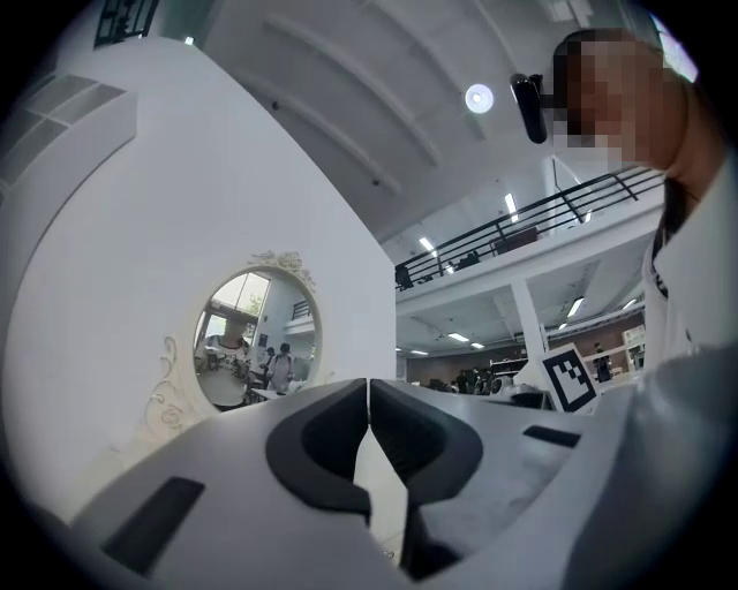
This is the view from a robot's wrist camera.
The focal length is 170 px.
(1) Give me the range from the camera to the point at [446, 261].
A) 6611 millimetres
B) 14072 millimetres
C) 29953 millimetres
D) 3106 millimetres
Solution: D
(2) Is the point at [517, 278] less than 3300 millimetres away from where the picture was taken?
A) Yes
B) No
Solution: A
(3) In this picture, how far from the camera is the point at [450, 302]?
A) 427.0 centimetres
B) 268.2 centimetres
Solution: B
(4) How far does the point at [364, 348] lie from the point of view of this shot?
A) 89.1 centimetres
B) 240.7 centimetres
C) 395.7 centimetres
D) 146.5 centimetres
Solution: A
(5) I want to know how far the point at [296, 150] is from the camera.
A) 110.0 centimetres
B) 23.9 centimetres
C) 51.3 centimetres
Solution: A
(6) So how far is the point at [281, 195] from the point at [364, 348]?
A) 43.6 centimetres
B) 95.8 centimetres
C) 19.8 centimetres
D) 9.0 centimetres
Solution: B
